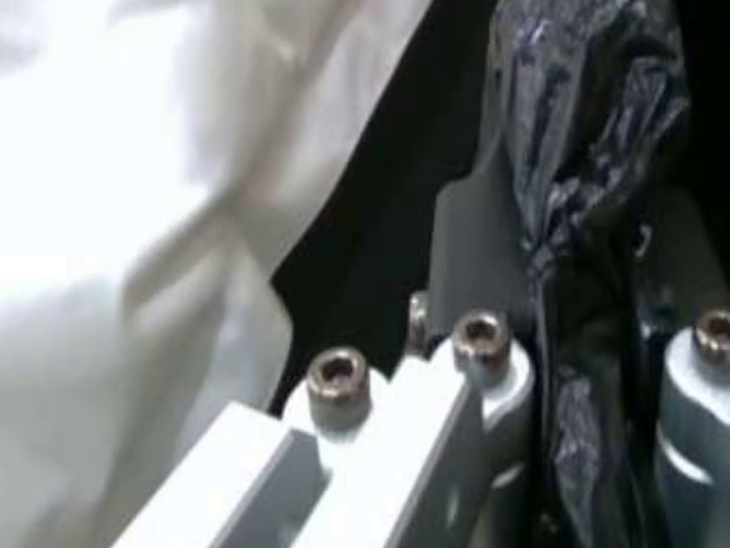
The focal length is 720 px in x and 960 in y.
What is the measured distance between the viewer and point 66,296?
0.223 meters

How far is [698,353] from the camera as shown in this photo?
0.293 feet

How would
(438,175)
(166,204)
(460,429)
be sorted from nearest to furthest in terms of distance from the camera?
(460,429), (166,204), (438,175)

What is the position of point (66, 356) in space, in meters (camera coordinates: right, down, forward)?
(-0.083, 0.017, 0.222)

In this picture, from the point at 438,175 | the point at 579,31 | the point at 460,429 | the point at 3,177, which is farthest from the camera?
the point at 438,175

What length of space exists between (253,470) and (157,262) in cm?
16.9

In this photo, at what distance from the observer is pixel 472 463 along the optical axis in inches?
3.53

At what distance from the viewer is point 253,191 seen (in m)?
0.297

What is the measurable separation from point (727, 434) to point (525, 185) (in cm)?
4.2

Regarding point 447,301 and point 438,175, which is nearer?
point 447,301

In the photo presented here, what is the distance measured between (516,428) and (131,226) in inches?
6.83

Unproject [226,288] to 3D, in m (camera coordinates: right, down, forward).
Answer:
(-0.049, 0.003, 0.276)

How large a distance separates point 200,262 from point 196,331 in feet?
0.058

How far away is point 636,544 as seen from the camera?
3.69 inches

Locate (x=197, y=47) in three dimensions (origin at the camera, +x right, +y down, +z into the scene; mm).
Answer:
(-59, -62, 267)

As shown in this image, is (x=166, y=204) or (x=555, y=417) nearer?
(x=555, y=417)

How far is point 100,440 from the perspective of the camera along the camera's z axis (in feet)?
0.763

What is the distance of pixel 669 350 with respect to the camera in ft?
0.301

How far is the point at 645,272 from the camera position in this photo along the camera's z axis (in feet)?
0.336

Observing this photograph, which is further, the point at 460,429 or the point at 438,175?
the point at 438,175

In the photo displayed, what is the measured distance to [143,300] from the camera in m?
0.238

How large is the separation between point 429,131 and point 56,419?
27.9cm

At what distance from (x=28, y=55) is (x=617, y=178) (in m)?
0.191
